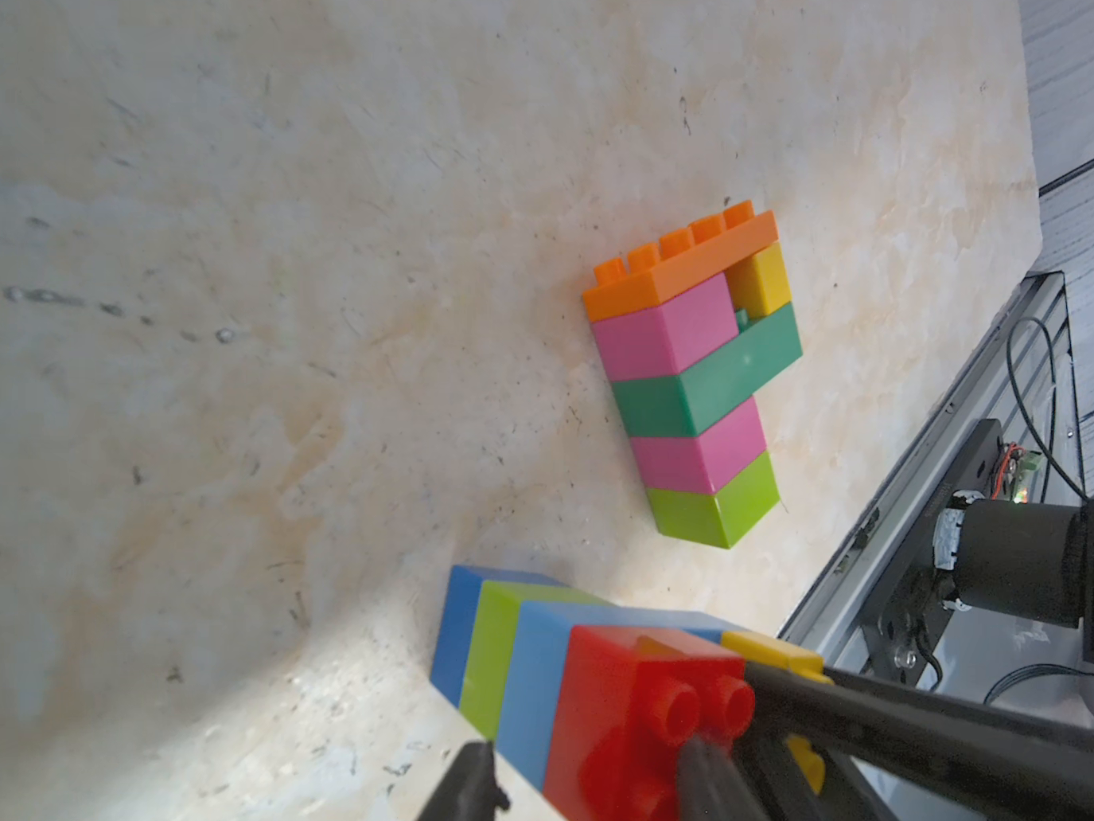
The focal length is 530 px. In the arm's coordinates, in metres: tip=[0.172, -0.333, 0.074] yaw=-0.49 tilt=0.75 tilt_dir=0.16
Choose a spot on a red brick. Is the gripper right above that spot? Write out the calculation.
Red brick: pixel (617, 719)
Going straight down, the gripper lands at: (572, 759)
Gap right in the image: about 0.001 m
Gap up in the image: about 0.011 m
Image right, in the arm's axes = (cos(yaw), sin(yaw)) = (cos(-0.49), sin(-0.49)) = (0.882, -0.471)
Image up, in the arm's axes = (-sin(yaw), cos(yaw)) = (0.471, 0.882)
Move = gap right * image right + gap up * image up = 0.001 * (0.882, -0.471) + 0.011 * (0.471, 0.882) = (0.006, 0.009) m
New position = tip + move = (0.172, -0.333) + (0.006, 0.009) = (0.178, -0.324) m
Distance to move = sqrt(0.006^2 + 0.009^2) = 0.011 m
Lined up (within 0.02 m)? 0.011 < 0.02, so yes
